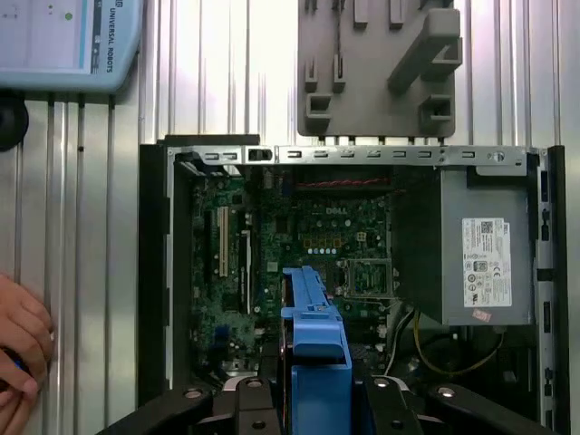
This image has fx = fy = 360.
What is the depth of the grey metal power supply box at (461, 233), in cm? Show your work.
Physical size ≈ 13.8 cm
Edge pixels: (459, 168), (464, 324)
Apparent size = √((464 − 459)² + (324 − 168)²) = 156 px
Distance from the camera = focal length × physical size / apparent size = 360 × 13.8 / 156 = 31.8 cm
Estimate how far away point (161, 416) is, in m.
0.094
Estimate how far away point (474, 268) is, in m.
0.314
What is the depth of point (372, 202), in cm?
45.6
